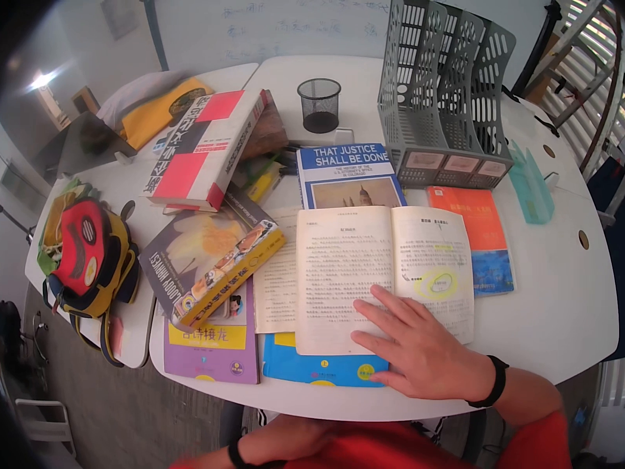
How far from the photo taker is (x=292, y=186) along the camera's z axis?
45.3cm

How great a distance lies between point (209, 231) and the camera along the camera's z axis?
13.52 inches

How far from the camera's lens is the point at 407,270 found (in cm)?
30.7

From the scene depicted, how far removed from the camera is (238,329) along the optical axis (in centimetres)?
32.9

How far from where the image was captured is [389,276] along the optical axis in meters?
0.310

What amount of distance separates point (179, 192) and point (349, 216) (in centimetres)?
26.4

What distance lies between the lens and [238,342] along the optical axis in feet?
1.046

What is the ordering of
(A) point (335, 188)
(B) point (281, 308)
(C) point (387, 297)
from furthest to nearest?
(A) point (335, 188), (B) point (281, 308), (C) point (387, 297)

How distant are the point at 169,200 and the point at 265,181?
0.183 metres

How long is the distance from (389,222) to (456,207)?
0.165 metres

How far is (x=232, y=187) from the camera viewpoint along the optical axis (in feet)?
1.249

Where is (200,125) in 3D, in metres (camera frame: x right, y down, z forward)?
(-0.225, -0.216, 0.401)

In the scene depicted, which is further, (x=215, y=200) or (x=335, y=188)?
(x=335, y=188)

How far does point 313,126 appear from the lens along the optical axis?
19.79 inches

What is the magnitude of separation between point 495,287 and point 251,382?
0.419 meters

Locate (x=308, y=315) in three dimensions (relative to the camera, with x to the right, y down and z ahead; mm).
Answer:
(-6, 110, 313)

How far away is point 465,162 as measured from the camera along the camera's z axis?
13.46 inches

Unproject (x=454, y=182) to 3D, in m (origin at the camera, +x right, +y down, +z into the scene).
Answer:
(0.268, -0.102, 0.393)

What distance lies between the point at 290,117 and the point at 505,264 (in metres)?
0.549

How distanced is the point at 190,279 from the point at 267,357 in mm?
156

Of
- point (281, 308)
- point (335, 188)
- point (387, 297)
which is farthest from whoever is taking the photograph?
point (335, 188)

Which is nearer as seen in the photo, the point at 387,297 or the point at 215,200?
the point at 387,297
